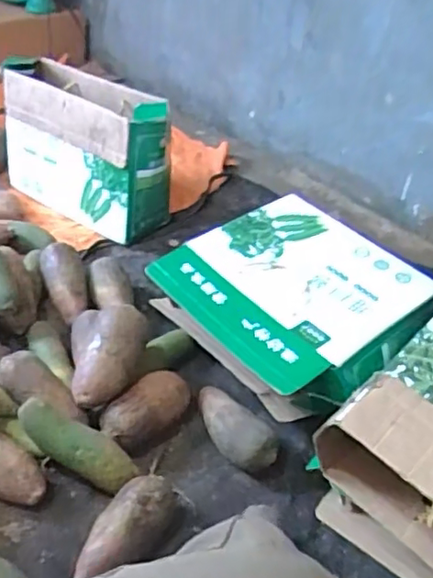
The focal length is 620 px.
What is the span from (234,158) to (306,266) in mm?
547

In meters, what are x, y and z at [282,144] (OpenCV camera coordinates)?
(0.155, -0.341, 1.478)

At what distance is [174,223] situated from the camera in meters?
1.30

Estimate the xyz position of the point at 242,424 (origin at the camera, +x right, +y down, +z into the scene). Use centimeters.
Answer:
(3.6, 18.6, 84.6)

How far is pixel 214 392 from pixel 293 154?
738 mm

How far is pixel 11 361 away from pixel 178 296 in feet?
0.95

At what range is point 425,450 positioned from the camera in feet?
2.12

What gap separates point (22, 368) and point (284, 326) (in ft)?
1.26

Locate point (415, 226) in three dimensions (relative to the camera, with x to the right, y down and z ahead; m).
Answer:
(0.412, -0.130, 1.303)

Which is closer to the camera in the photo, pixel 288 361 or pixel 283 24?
pixel 288 361

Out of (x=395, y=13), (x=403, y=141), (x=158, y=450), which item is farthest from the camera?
(x=403, y=141)

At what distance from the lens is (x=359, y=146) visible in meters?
1.35

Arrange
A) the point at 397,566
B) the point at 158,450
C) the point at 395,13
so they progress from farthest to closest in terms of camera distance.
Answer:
the point at 395,13 → the point at 158,450 → the point at 397,566

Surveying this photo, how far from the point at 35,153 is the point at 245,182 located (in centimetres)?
49.7

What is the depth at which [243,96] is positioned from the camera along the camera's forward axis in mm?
1598

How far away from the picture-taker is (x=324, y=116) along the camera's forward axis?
1.37 metres

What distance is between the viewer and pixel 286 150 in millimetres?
1473

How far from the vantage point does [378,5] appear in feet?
3.80

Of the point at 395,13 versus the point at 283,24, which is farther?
the point at 283,24

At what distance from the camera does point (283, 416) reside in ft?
2.98

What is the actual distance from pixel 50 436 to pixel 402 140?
35.53 inches

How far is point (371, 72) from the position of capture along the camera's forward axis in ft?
4.08

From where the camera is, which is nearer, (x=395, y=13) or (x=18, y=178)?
(x=395, y=13)
